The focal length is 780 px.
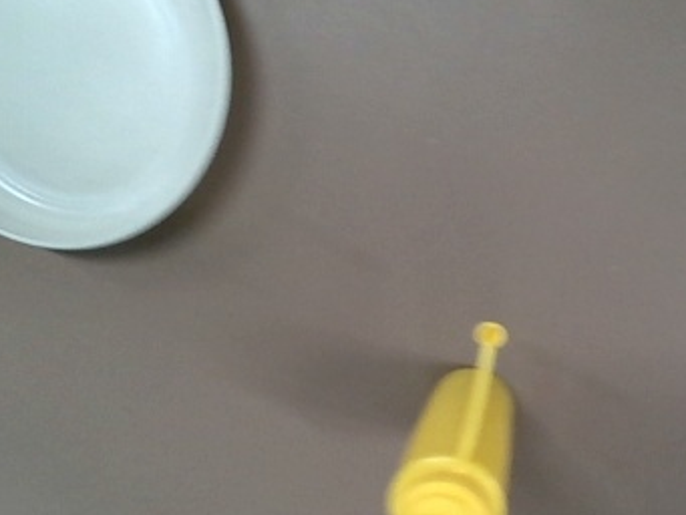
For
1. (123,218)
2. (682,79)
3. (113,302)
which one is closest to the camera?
(682,79)

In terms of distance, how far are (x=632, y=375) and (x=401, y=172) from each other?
17.4 cm

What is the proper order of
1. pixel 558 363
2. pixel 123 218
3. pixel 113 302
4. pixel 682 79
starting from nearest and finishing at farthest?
1. pixel 682 79
2. pixel 558 363
3. pixel 123 218
4. pixel 113 302

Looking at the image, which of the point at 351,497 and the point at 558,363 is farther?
the point at 351,497

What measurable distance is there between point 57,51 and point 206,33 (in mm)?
90

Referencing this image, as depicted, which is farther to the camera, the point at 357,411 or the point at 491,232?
the point at 357,411

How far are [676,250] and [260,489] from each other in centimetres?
28.7

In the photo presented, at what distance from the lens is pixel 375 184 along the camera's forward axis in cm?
44.2

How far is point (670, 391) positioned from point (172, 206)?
0.971 ft

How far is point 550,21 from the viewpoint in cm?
40.8

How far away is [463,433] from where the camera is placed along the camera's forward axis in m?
0.325

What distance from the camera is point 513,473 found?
0.446 m

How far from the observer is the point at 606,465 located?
431 millimetres

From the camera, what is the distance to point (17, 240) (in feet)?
1.635

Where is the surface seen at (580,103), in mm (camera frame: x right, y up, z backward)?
(127, 82, -409)

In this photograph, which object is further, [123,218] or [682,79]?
[123,218]

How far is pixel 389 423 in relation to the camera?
459 millimetres

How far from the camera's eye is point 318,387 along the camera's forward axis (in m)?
0.467

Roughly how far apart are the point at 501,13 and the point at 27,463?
15.77 inches

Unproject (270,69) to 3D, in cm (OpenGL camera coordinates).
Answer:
(-3.8, 10.2, -44.7)

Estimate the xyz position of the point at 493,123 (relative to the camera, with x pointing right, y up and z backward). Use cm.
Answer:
(8.2, 7.2, -42.1)

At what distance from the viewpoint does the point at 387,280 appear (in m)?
0.447

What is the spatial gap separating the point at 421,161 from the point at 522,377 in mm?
135
